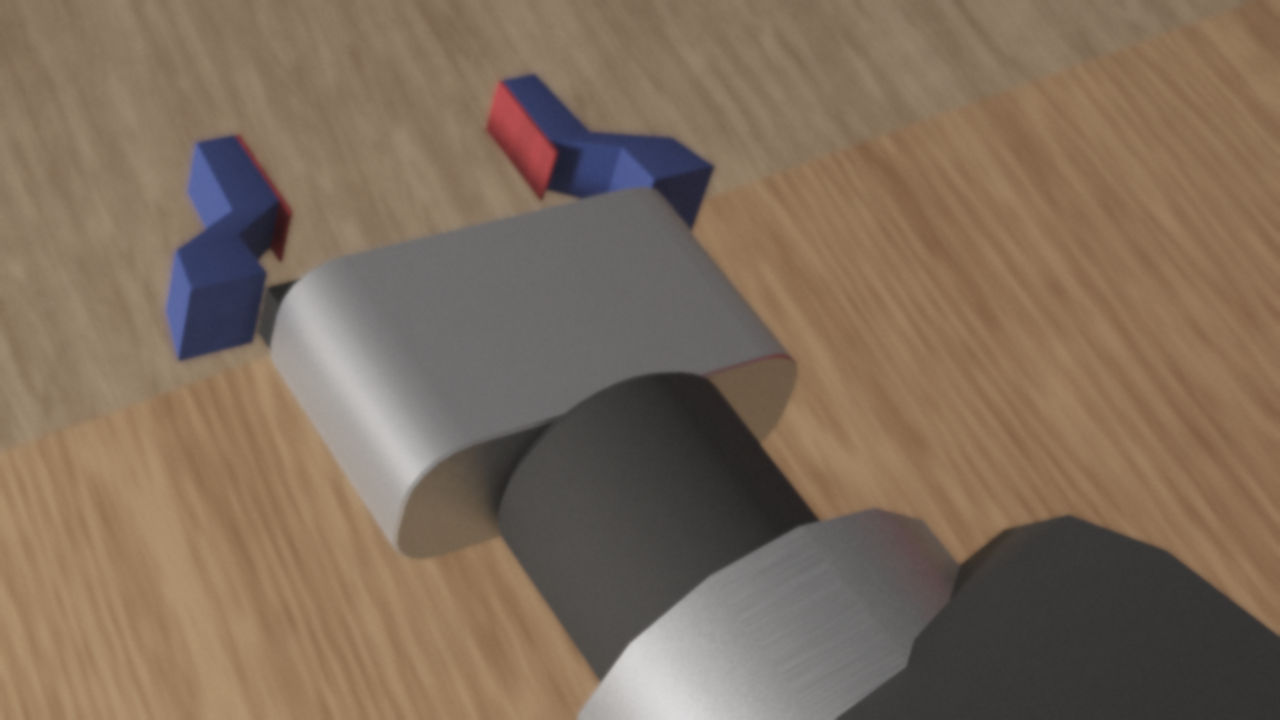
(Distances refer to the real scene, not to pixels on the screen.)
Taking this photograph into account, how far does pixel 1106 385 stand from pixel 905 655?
559mm

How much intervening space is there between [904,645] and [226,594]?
1.795 ft

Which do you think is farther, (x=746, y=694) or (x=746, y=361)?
(x=746, y=361)

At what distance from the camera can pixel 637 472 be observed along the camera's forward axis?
479 millimetres

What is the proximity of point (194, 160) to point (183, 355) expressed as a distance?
0.158ft

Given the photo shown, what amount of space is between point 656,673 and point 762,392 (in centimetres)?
9.9

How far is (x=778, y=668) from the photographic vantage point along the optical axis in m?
0.437

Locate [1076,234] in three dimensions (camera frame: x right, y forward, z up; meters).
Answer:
(0.178, 1.033, 0.051)

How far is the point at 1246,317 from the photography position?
0.997m

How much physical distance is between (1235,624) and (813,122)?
1844 mm

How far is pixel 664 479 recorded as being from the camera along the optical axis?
1.568ft

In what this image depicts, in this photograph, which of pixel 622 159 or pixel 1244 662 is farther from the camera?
pixel 622 159

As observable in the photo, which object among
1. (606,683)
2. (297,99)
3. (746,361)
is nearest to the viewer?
(606,683)

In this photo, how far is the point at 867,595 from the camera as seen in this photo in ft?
1.465

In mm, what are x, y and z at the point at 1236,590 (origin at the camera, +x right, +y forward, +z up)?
(215, 912, -83)

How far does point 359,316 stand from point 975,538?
0.478 metres

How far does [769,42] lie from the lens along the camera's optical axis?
2326mm

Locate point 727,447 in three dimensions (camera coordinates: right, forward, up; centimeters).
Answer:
(1.7, 48.7, -1.7)

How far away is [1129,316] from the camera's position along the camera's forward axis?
1.002 m

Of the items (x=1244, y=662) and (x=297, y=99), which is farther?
(x=297, y=99)

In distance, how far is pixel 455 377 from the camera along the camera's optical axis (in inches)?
19.43

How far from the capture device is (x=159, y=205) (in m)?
2.250

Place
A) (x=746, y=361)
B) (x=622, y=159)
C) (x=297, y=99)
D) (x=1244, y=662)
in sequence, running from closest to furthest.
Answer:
(x=1244, y=662) < (x=746, y=361) < (x=622, y=159) < (x=297, y=99)
